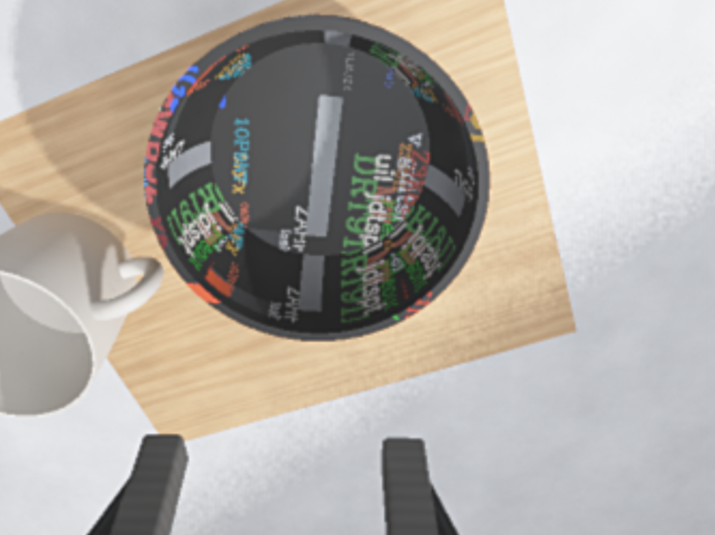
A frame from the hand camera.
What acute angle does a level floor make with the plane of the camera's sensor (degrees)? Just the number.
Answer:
29
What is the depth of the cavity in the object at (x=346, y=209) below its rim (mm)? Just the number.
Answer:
62
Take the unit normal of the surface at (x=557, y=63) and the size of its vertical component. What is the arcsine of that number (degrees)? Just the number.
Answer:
90
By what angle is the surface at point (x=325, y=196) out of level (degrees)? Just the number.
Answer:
0
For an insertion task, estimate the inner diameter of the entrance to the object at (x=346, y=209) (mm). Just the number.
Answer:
142
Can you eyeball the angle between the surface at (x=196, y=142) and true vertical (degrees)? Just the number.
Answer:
19
